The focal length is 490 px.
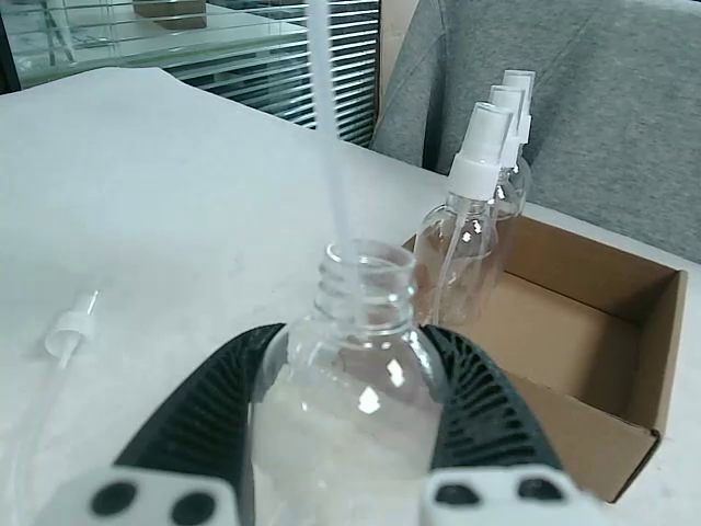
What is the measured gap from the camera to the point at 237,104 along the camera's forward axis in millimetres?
593

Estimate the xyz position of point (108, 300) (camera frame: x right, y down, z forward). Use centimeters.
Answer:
(-15.6, 2.3, 30.7)

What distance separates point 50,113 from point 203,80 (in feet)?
1.23

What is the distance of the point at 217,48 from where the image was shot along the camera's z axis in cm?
86.1

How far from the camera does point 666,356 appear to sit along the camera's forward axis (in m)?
0.24

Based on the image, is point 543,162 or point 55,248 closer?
point 55,248

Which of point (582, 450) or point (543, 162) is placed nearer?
point (582, 450)

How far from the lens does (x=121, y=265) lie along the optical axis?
334mm

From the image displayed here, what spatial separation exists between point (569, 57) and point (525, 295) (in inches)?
8.16

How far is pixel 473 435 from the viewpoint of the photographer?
3.67 inches

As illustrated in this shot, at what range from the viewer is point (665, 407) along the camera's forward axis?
209 millimetres

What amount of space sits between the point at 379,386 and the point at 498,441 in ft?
0.12

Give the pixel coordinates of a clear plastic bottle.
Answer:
(352, 404)

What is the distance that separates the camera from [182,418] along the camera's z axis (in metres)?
0.09

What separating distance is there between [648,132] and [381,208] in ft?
0.71

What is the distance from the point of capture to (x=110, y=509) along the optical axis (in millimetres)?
70

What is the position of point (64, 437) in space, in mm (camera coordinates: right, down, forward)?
(-139, 81, 231)

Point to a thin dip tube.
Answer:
[326,132]

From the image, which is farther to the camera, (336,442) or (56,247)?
(56,247)
